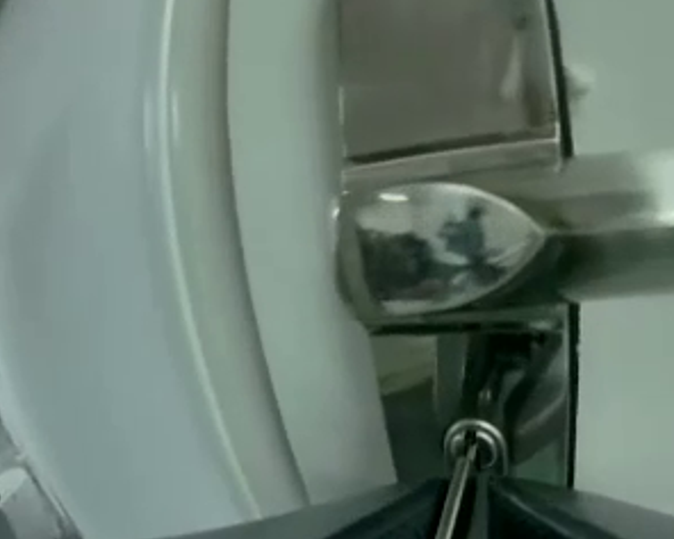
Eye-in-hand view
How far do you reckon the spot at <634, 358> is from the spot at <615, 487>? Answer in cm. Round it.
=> 6 cm
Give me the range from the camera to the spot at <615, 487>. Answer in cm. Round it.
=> 10 cm
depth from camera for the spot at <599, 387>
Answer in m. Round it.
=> 0.10 m
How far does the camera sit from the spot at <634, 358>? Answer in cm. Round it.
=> 9 cm
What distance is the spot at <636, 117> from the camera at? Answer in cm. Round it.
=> 9 cm
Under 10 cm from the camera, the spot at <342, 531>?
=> Yes
